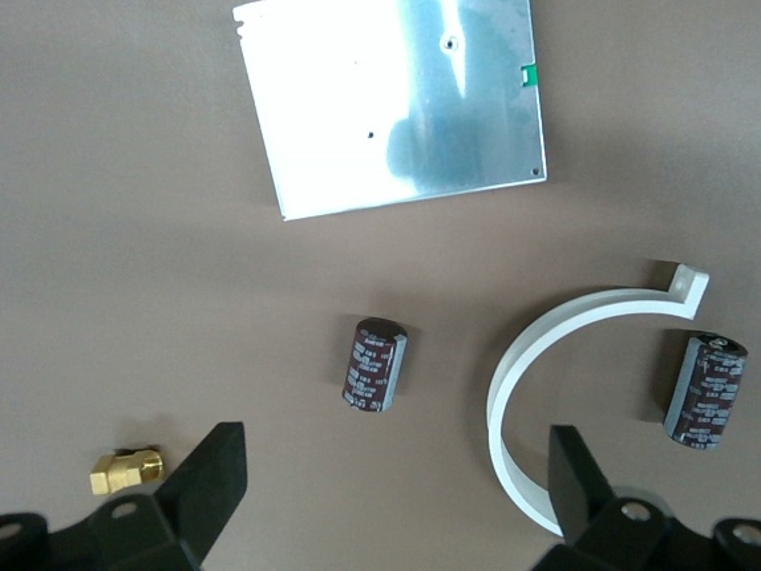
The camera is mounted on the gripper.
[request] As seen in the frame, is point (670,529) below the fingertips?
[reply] yes
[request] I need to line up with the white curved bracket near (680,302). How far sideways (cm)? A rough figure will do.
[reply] right: 14 centimetres
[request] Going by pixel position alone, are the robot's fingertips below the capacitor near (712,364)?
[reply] yes
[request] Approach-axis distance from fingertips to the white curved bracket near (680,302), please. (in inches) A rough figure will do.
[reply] approx. 4 inches
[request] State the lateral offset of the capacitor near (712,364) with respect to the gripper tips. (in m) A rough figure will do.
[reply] right: 0.16 metres
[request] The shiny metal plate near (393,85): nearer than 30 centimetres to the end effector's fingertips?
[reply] yes
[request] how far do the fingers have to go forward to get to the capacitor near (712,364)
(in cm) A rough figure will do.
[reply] approx. 11 centimetres
